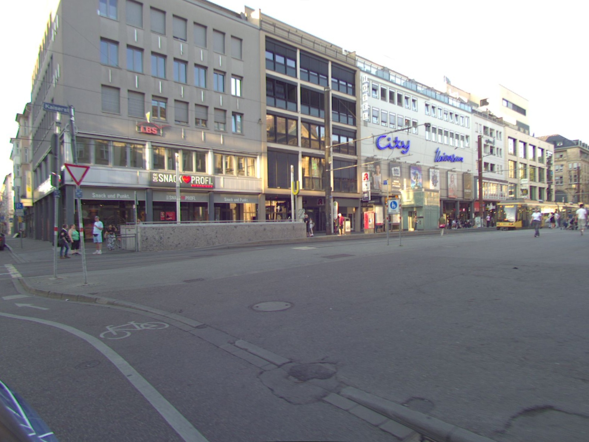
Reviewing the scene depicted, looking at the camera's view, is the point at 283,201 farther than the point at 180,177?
Yes

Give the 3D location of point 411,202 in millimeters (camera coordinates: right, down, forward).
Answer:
(12900, -2001, 39912)

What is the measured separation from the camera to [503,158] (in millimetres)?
68551

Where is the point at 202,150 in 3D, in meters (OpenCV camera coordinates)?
(-7.47, -5.63, 30.28)

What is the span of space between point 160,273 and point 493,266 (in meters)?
9.06

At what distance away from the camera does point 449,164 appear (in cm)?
5543

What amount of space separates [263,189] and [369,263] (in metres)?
23.5

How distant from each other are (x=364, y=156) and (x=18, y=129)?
4617cm

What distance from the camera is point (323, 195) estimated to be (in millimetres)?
38132

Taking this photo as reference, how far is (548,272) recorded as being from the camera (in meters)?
8.06

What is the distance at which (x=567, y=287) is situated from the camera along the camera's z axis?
21.1 ft

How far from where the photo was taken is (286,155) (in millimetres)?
35505

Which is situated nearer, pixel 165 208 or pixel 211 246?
pixel 211 246

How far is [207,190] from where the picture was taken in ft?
99.2

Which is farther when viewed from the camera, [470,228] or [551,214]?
[470,228]

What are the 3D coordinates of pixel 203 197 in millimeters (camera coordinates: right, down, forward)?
(-7478, -1836, 30455)

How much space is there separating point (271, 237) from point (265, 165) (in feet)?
33.8

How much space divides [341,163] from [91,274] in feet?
107

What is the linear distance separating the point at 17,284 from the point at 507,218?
4098 cm

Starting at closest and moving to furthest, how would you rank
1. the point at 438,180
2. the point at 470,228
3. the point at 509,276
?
the point at 509,276
the point at 470,228
the point at 438,180

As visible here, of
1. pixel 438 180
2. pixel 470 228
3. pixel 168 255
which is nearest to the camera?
pixel 168 255

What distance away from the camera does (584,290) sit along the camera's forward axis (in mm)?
6156

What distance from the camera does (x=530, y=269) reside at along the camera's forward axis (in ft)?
27.8
